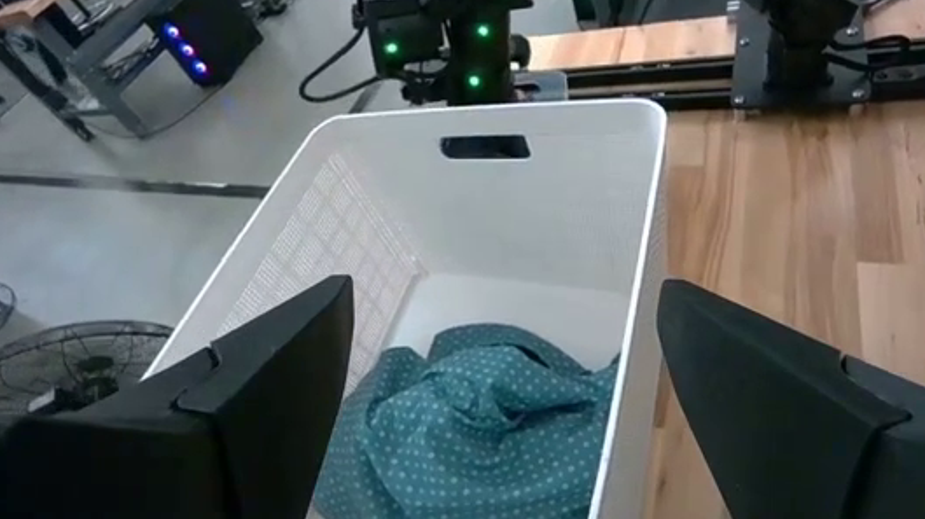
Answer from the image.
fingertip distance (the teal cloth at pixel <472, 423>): 284 millimetres
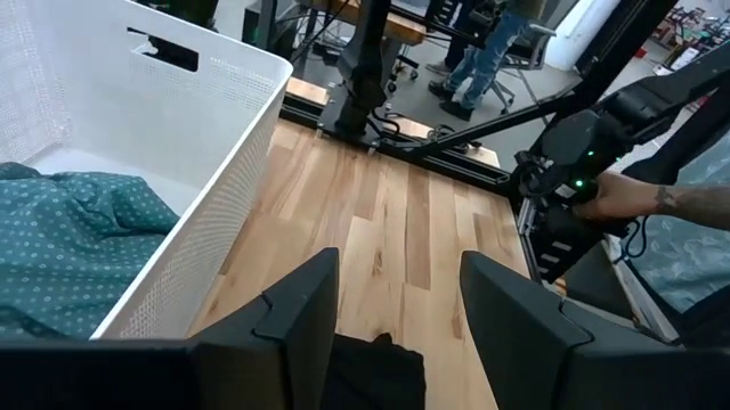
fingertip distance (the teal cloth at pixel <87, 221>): 310 millimetres
